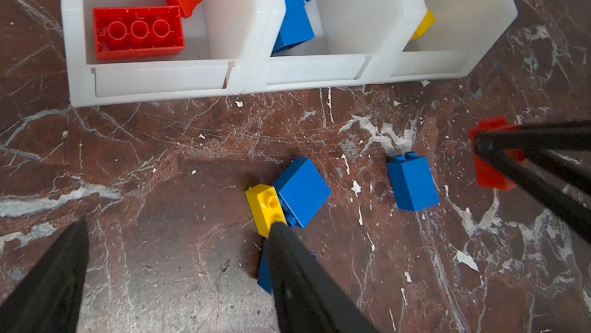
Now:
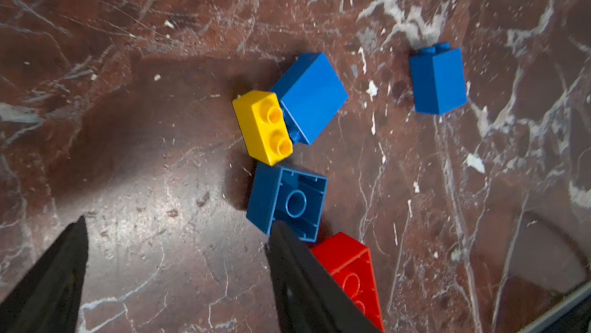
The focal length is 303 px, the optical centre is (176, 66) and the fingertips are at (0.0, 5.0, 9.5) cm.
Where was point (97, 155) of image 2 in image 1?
[154, 224]
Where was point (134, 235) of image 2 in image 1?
[175, 288]
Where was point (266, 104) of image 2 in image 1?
[267, 194]
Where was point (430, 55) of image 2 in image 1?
[400, 162]
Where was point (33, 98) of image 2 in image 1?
[118, 182]
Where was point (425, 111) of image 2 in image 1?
[405, 209]
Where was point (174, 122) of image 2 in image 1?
[204, 204]
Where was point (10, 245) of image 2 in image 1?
[97, 283]
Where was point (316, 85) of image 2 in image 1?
[305, 182]
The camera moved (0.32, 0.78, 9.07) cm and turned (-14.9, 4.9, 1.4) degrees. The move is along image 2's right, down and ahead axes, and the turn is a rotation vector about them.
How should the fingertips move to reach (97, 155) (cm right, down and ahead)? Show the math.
In image 1: (154, 224)
Lens distortion: small
Without the rotation = (154, 224) rotated by (14.9, -4.9, -1.4) degrees = (133, 136)
Shift in x = 133 - 97 = 36 px
Pixels from centre = 133 - 176 = -43 px
Depth = (focal length × move right - pixels from centre × move ahead) / shift = (303 × 0.32 - (-43) × 9.07) / 36 = (96.96 - (-390.01)) / 36 = 486.97 / 36 = 13.5 cm
Right of the camera ≈ -3.5 cm
Down from the camera ≈ 3.7 cm
From the fingertips = (right, down, depth) - fingertips = (-3.5, 3.7, 13.5) - (0.0, 5.0, 9.5) = (-3.5, -1.3, 4.0) cm
Would closing now pinch that exact spot? no
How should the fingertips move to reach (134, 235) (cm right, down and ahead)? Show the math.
In image 1: (175, 288)
Lens distortion: small, but non-square pixels can throw off triangulation
Depth by eye ≈ 14.7 cm
Right of the camera ≈ -2.1 cm
Down from the camera ≈ 7.7 cm
From the fingertips = (right, down, depth) - fingertips = (-2.1, 7.7, 14.7) - (0.0, 5.0, 9.5) = (-2.1, 2.7, 5.2) cm
Would closing now pinch that exact spot? no
